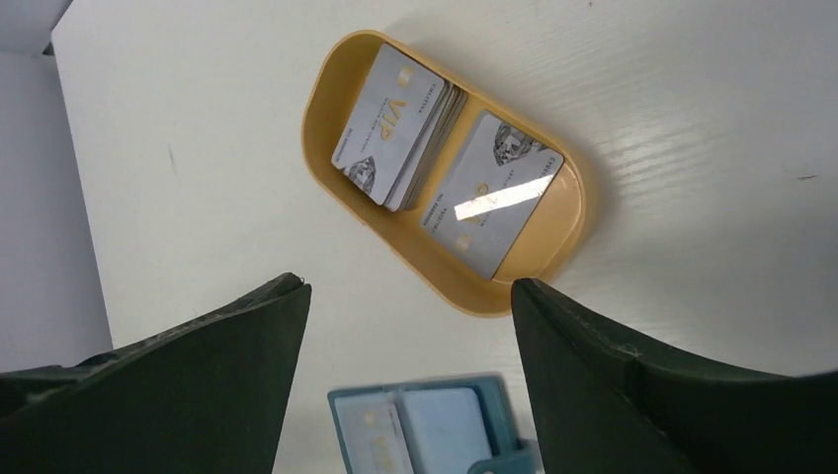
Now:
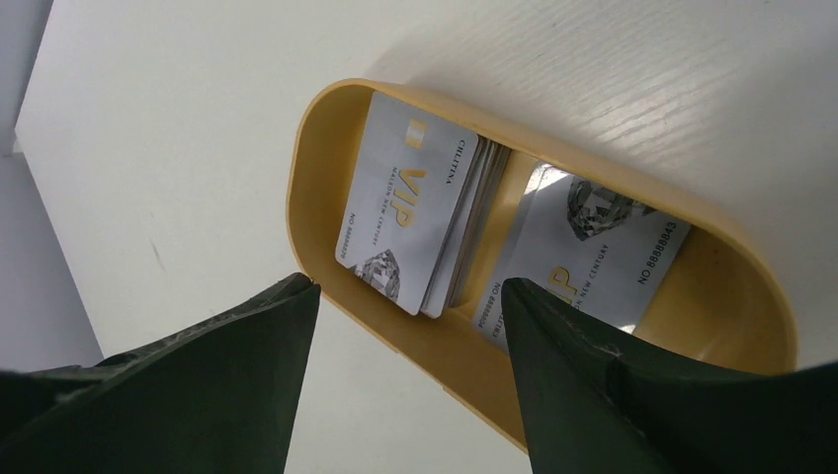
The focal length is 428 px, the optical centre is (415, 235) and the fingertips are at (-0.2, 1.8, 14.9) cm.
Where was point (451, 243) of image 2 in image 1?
[414, 157]
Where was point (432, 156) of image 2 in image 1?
[412, 92]
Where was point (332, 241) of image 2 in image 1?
[331, 148]
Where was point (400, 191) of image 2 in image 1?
[387, 115]
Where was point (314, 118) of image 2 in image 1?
[337, 56]
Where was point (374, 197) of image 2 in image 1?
[368, 118]
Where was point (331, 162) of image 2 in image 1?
[342, 91]
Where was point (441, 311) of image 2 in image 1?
[398, 206]
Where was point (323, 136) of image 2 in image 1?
[340, 70]
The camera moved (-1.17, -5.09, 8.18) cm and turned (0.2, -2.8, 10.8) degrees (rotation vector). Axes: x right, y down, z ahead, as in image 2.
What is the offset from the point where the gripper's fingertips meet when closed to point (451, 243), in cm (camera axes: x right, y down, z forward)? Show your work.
In image 1: (414, 157)
Lens distortion: small
With the camera's turn undone = (414, 157) rotated by (-0.2, 2.8, -10.8) degrees = (420, 158)
Disparity in y = 158 − 243 = -85 px
Pixels from centre = 158 − 235 = -77 px
Depth = (focal length × move down − pixels from centre × move ahead) / disparity = (428 × (-5.09) − (-77) × 8.18) / (-85) = (-2178.52 − (-629.86)) / (-85) = -1548.66 / (-85) = 18.2 cm
Right of the camera = (x − centre x) × depth / focal length = (451 − 415) × 18.2 / 428 = 1.5 cm
Down from the camera = (y − centre y) × depth / focal length = (243 − 235) × 18.2 / 428 = 0.3 cm
From the fingertips = (right, down, depth) − fingertips = (1.5, 0.3, 18.2) − (-0.2, 1.8, 14.9) = (1.7, -1.5, 3.3) cm
Between the fingers? no
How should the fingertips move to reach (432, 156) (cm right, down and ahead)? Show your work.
In image 1: (412, 92)
Lens distortion: small
With the camera's turn undone = (412, 92) rotated by (-0.2, 2.8, -10.8) degrees = (406, 95)
Disparity in y = 95 − 156 = -61 px
Pixels from centre = 95 − 235 = -140 px
Depth = (focal length × move down − pixels from centre × move ahead) / disparity = (428 × (-5.09) − (-140) × 8.18) / (-61) = (-2178.52 − (-1145.2)) / (-61) = -1033.32 / (-61) = 16.9 cm
Right of the camera = (x − centre x) × depth / focal length = (432 − 415) × 16.9 / 428 = 0.7 cm
Down from the camera = (y − centre y) × depth / focal length = (156 − 235) × 16.9 / 428 = -3.1 cm
From the fingertips = (right, down, depth) − fingertips = (0.7, -3.1, 16.9) − (-0.2, 1.8, 14.9) = (0.9, -4.9, 2.0) cm
Between the fingers? no
